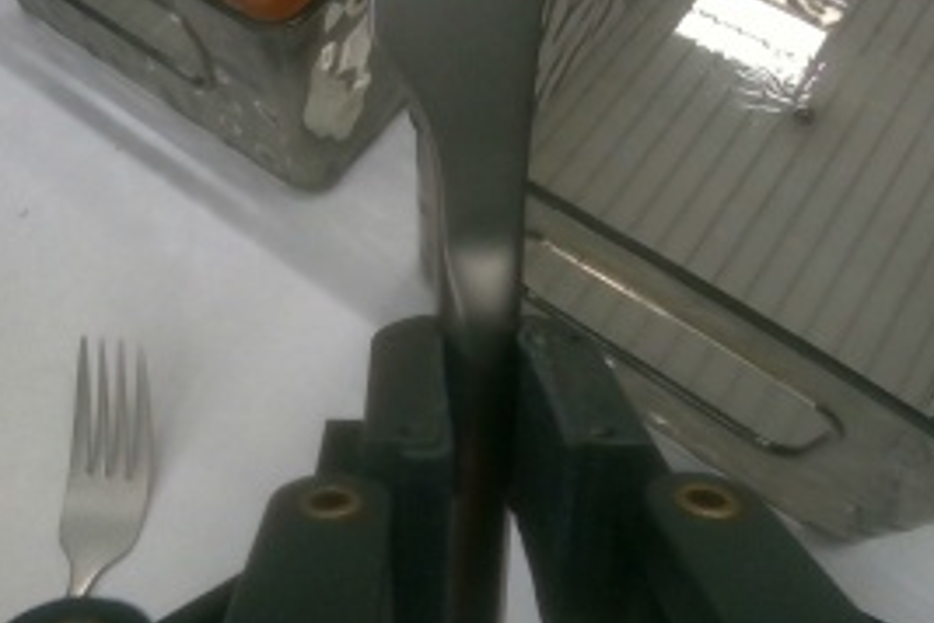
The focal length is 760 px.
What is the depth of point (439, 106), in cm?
8.5
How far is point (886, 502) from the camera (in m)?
0.172
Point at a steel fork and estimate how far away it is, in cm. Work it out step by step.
Pixel: (113, 442)
Opposite edges: (99, 575), (124, 345)
Size in pixels = sqrt((124 - 99)^2 + (575 - 345)^2) = 231 px
Real size ≈ 6.7 cm
Distance from the camera = focal length * real size / size in pixels = 760 * 6.7 / 231 = 22.0 cm
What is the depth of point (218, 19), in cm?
18.9
